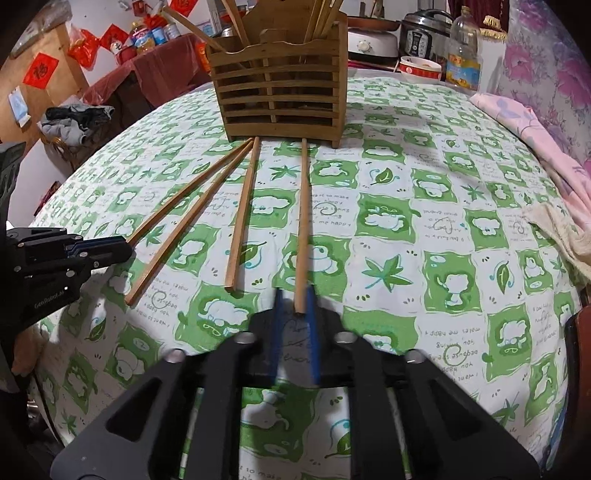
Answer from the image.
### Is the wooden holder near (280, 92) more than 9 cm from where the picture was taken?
yes

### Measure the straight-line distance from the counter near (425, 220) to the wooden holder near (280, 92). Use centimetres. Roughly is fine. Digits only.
18

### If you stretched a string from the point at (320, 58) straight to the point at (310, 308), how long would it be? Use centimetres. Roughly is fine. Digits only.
21

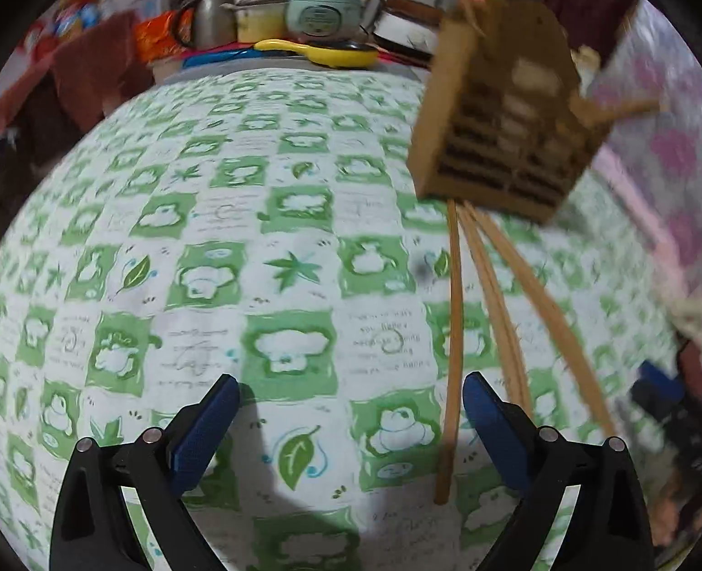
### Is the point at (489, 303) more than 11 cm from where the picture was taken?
yes

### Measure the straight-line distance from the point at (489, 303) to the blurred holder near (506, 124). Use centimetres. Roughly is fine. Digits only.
12

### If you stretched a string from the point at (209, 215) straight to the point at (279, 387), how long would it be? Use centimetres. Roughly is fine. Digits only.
12

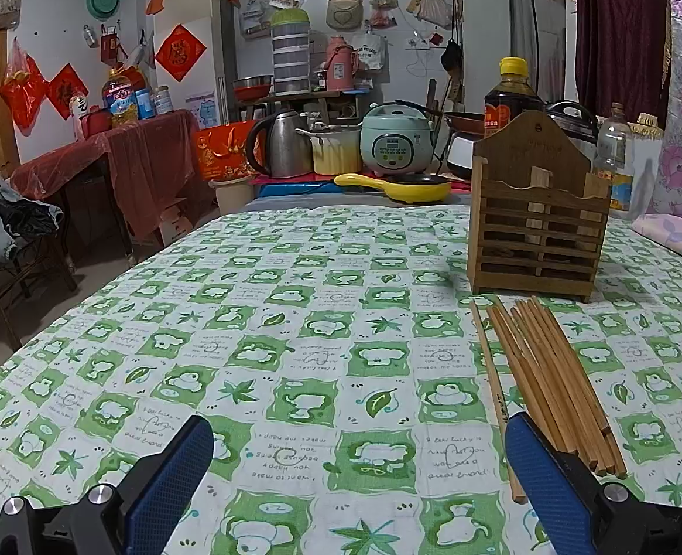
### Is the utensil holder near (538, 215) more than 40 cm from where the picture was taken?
no

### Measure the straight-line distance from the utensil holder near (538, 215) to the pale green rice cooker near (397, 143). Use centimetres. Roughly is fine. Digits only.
72

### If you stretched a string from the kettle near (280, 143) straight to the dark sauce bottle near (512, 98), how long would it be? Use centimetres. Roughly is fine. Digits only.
86

